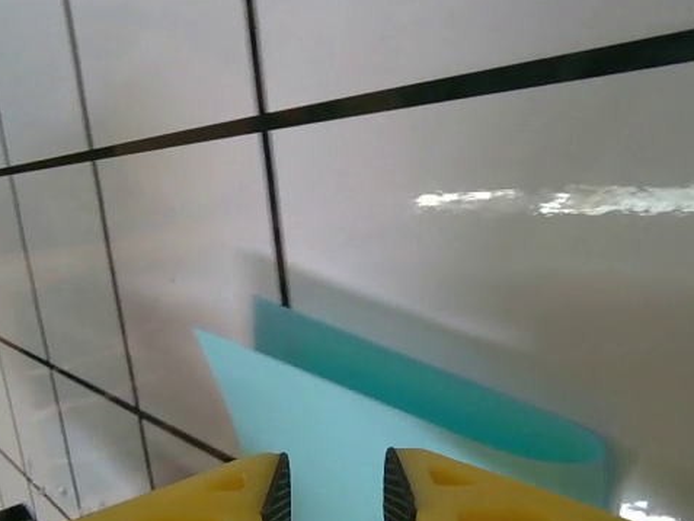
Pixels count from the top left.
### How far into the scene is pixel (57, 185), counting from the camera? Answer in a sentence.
The camera is separated from pixel (57, 185) by 9.2 inches.

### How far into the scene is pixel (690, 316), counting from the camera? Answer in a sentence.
The camera is separated from pixel (690, 316) by 3.2 inches.

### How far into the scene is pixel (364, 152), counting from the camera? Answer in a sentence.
The camera is separated from pixel (364, 152) by 4.5 inches.

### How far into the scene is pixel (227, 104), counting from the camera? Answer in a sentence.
The camera is separated from pixel (227, 104) by 5.6 inches.

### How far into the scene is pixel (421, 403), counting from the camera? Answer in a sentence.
The camera is separated from pixel (421, 403) by 4.6 inches.

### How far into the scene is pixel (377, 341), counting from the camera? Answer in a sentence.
The camera is separated from pixel (377, 341) by 4.9 inches.

